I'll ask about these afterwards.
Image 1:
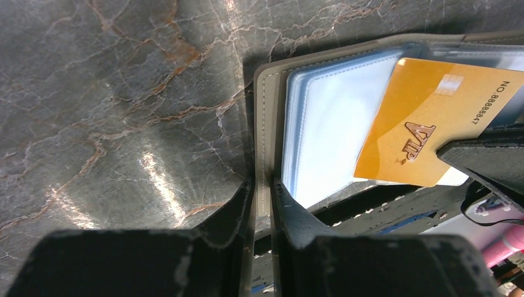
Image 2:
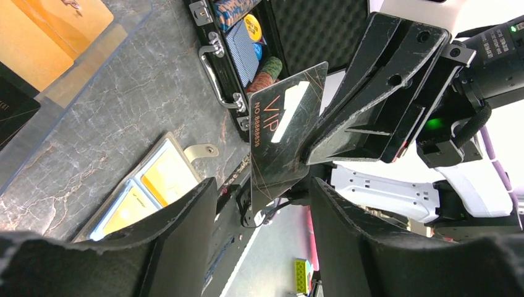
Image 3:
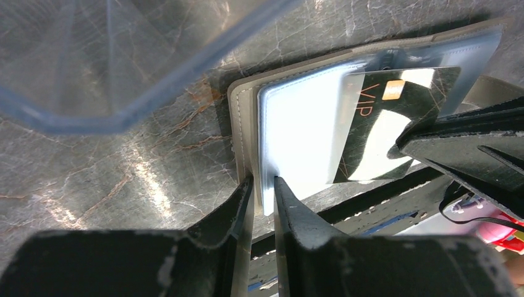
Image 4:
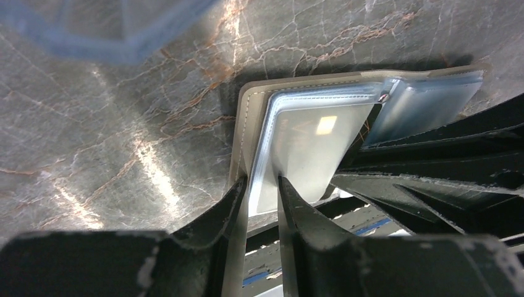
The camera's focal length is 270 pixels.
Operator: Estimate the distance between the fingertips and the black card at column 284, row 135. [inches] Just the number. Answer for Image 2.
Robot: 1.1
